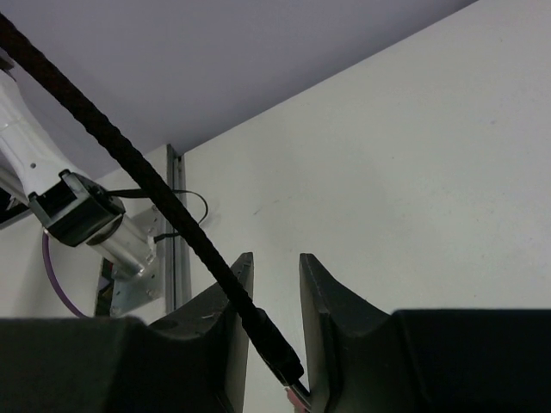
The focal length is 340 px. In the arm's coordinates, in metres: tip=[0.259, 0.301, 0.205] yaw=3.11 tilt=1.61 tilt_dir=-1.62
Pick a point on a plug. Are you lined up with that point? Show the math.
Plug: at (280, 348)
Going straight down, the gripper lands at: (370, 394)
Gap right in the image ~ 0.007 m (measured in the arm's xy plane; from this camera angle, the point appears left of the landing spot)
Gap up in the image ~ -0.045 m (measured in the arm's xy plane; from this camera angle, the point appears above the landing spot)
Image right, in the arm's axes = (cos(yaw), sin(yaw)) = (cos(3.11), sin(3.11)) = (-1.000, 0.032)
Image up, in the arm's axes = (-sin(yaw), cos(yaw)) = (-0.032, -1.000)
Move = gap right * image right + gap up * image up = 0.007 * (-1.000, 0.032) + (-0.045) * (-0.032, -1.000) = (-0.006, 0.045) m
Goal = tip + move = (0.259, 0.301) + (-0.006, 0.045) = (0.253, 0.346) m
Distance to move = sqrt((-0.006)**2 + 0.045**2) = 0.045 m
Lined up (within 0.02 m)? 0.045 >= 0.02, so no
